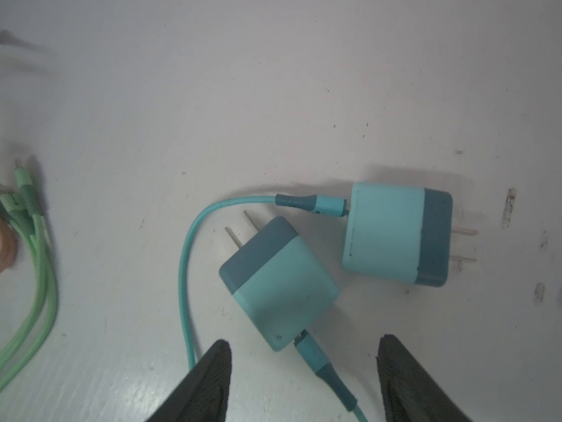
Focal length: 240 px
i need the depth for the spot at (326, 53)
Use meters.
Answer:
It's 0.159m away.
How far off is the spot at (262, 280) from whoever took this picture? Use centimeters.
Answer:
About 10.3cm.
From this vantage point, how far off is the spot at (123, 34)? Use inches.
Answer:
The spot at (123, 34) sits about 7.6in away.
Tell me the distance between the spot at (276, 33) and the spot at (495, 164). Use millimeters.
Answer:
Somewhere around 157mm.
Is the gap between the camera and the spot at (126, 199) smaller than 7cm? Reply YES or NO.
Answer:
NO
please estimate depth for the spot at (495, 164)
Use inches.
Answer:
Somewhere near 4.9in.
